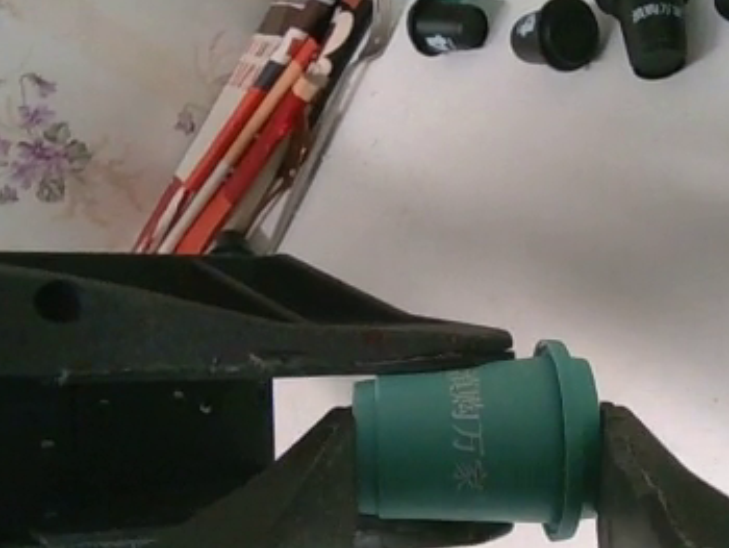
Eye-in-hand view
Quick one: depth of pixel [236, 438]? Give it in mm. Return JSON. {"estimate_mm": 200}
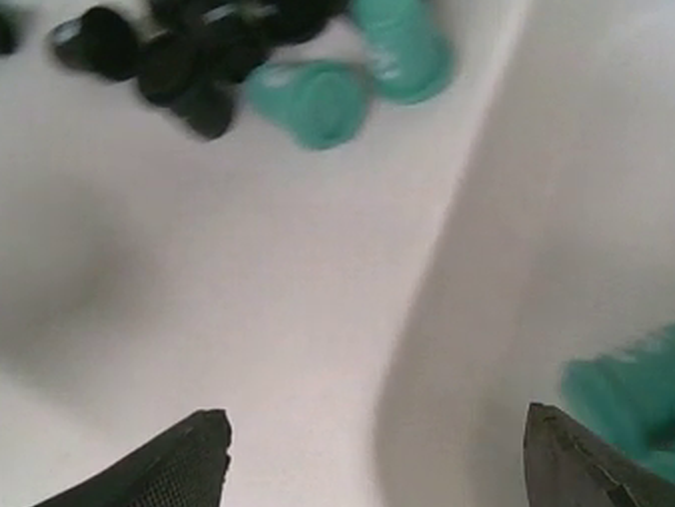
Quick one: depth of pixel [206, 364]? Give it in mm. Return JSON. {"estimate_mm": 316}
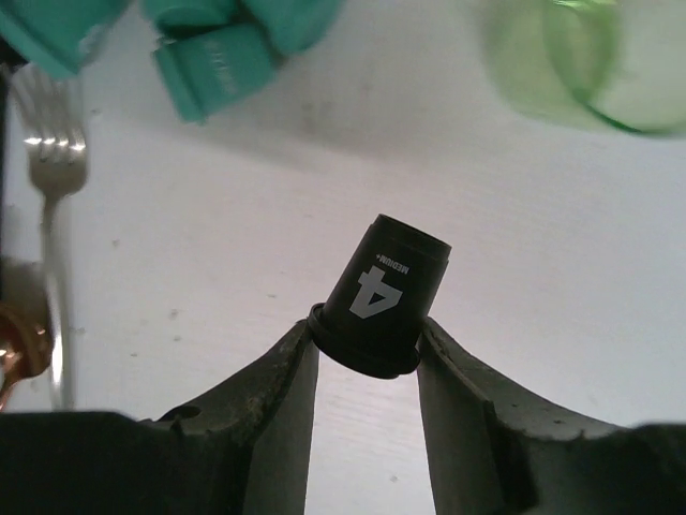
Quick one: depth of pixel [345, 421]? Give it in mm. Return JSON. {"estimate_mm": 242}
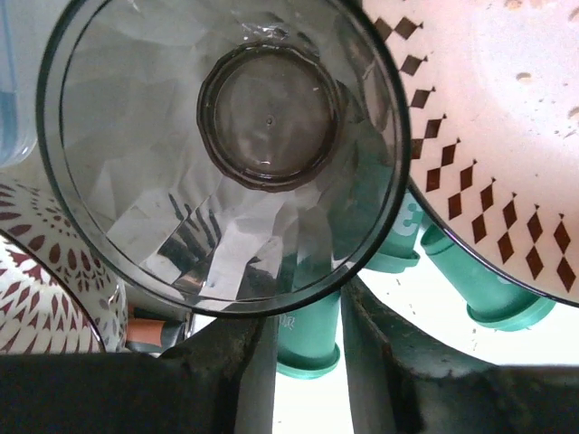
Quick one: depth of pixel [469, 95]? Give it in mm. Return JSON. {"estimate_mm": 114}
